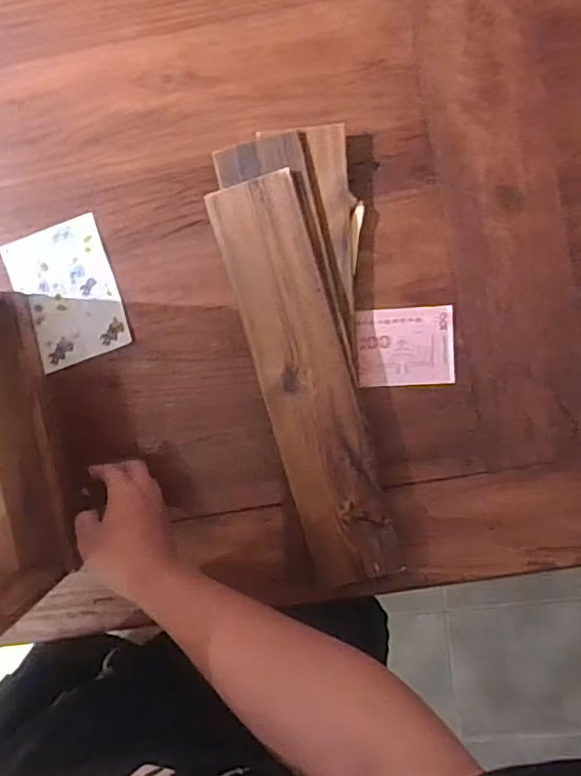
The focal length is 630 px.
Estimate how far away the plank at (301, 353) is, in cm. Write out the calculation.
Edge pixels: (248, 182), (367, 582)
True span ~ 39.9 cm
Span in the image = sqrt((367 - 248)**2 + (582 - 182)**2) = 417 px
Distance from the camera = focal length * true span / span in the image = 630 * 39.9 / 417 = 60.3 cm
